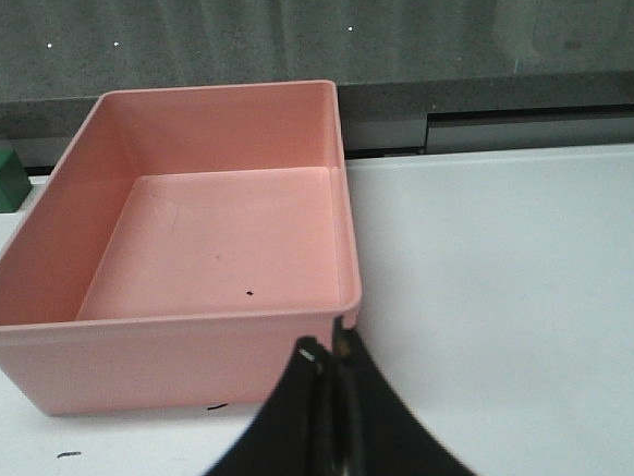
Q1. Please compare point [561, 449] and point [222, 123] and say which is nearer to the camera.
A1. point [561, 449]

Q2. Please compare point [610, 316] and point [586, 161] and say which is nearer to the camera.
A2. point [610, 316]

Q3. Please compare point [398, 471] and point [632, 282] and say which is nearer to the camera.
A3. point [398, 471]

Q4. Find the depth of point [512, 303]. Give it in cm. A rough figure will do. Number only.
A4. 44

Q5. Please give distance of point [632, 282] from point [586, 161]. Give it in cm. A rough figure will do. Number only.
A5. 18

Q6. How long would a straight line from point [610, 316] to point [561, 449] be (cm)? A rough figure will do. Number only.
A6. 13

